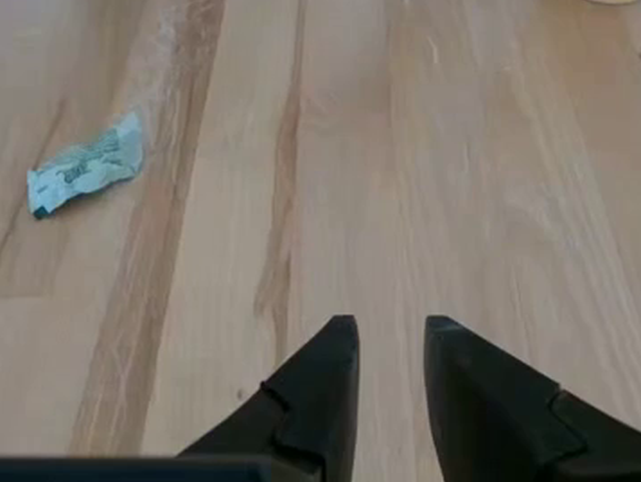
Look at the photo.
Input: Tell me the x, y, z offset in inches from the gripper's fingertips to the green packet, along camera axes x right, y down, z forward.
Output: (-4.4, -2.1, 5.7)
